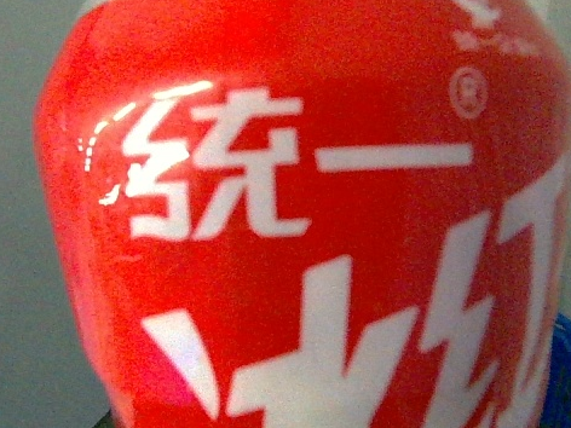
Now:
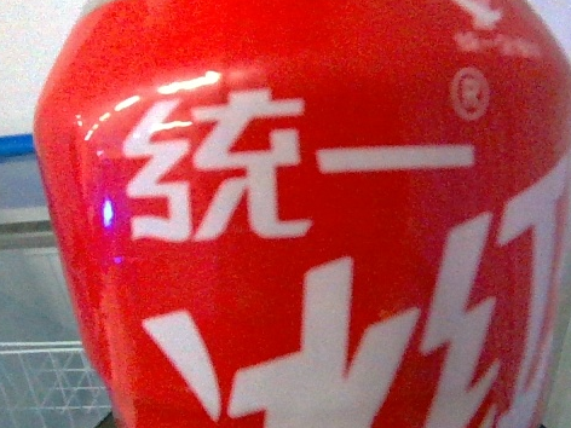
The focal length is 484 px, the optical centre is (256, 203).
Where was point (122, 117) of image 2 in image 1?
moved
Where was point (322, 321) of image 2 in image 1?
moved
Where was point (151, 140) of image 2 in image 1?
moved
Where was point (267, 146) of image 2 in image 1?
moved
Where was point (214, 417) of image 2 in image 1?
moved
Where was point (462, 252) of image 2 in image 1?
moved
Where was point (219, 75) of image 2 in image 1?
moved
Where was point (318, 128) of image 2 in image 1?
moved
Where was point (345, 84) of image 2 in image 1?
moved
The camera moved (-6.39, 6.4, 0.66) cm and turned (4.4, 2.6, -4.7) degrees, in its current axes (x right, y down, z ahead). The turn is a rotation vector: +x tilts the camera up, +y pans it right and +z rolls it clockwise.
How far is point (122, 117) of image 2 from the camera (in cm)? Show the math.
Match in image 1: it moved, so can't triangulate
Estimated depth ≈ 5.9 cm
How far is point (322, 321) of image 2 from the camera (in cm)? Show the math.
Match in image 1: it moved, so can't triangulate
Estimated depth ≈ 5.9 cm
